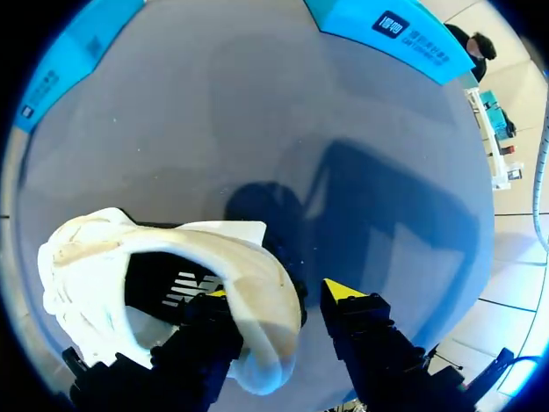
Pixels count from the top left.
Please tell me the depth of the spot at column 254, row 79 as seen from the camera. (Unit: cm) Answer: About 17.1 centimetres from the camera.
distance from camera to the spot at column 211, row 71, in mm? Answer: The spot at column 211, row 71 sits about 164 millimetres away.
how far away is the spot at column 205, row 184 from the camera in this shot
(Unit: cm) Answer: Approximately 15.8 centimetres.
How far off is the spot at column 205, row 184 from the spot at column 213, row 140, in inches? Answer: Looks like 1.7 inches.
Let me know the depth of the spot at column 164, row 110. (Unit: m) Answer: Estimated at 0.154 metres.
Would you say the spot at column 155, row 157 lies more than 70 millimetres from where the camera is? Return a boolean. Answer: true
